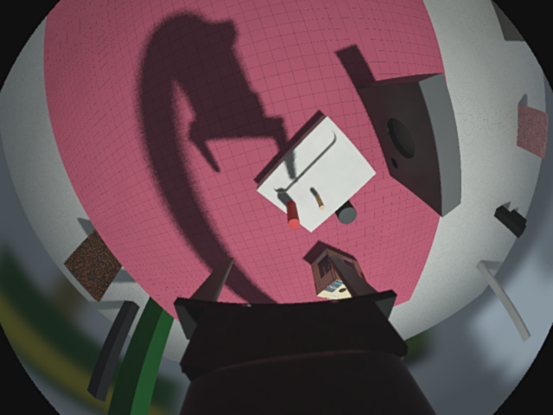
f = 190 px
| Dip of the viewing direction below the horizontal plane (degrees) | 60 degrees |
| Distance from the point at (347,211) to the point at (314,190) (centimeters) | 5.2 centimetres |
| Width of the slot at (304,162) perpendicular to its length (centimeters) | 1.8 centimetres |
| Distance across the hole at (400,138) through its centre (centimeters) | 4.2 centimetres |
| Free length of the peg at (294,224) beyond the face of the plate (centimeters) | 3.8 centimetres |
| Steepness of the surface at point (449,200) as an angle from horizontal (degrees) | 0 degrees |
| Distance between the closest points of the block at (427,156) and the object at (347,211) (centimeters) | 6.6 centimetres |
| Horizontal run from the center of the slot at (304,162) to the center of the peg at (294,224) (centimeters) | 5.2 centimetres |
